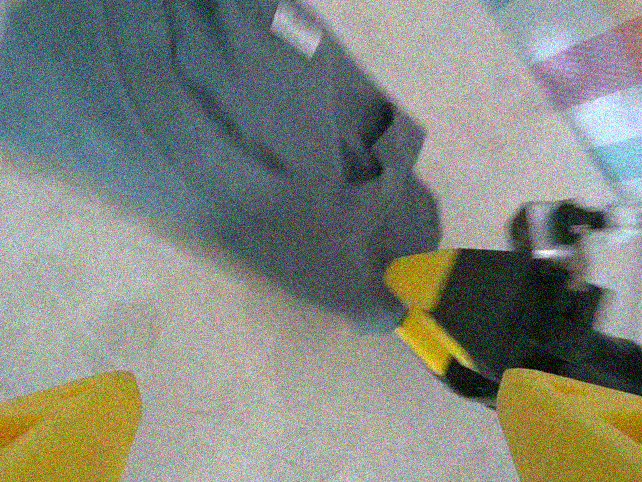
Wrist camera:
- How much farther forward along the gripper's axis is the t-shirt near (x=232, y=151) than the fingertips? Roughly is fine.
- 14 cm
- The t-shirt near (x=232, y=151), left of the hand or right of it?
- left
